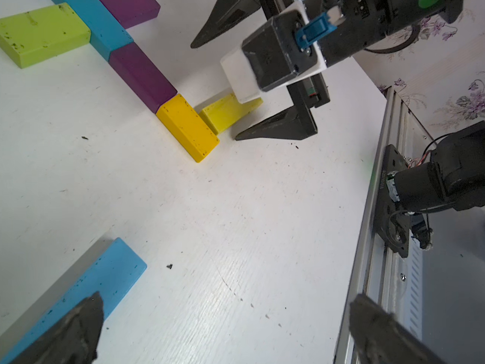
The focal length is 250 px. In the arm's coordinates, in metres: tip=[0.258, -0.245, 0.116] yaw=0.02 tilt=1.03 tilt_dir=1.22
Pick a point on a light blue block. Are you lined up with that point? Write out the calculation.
Light blue block: pixel (103, 281)
Going straight down, the gripper lands at: (147, 304)
Offset right in the image ≈ -0.033 m
Offset up in the image ≈ 0.013 m
Image right, in the arm's axes = (cos(yaw), sin(yaw)) = (cos(0.02), sin(0.02)) = (1.000, 0.020)
Image up, in the arm's axes = (-sin(yaw), cos(yaw)) = (-0.020, 1.000)
Move = offset right * image right + offset up * image up = -0.033 * (1.000, 0.020) + 0.013 * (-0.020, 1.000) = (-0.033, 0.012) m
Goal = tip + move = (0.258, -0.245) + (-0.033, 0.012) = (0.225, -0.233) m
Distance to move = sqrt((-0.033)^2 + 0.012^2) = 0.035 m
Lined up (within 0.02 m)? 0.035 >= 0.02, so no
